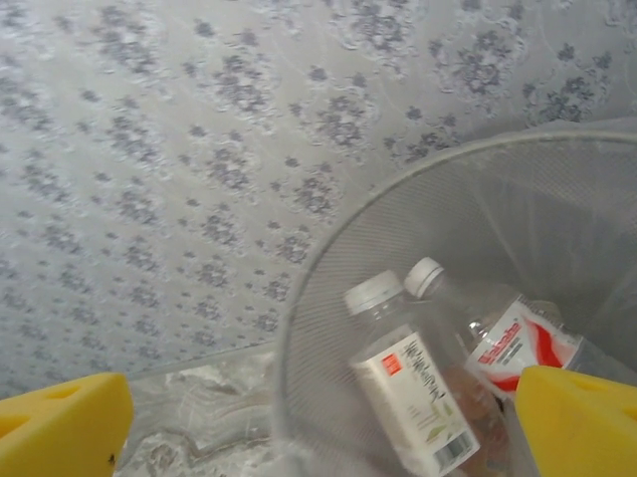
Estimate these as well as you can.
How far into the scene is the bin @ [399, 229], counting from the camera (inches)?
11.6 in

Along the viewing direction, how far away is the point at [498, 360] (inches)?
10.1 in

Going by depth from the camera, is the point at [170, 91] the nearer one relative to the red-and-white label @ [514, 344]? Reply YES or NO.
NO

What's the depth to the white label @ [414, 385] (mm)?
243 mm

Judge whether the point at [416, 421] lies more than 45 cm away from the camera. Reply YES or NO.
NO

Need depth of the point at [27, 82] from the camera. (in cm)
30.8 cm

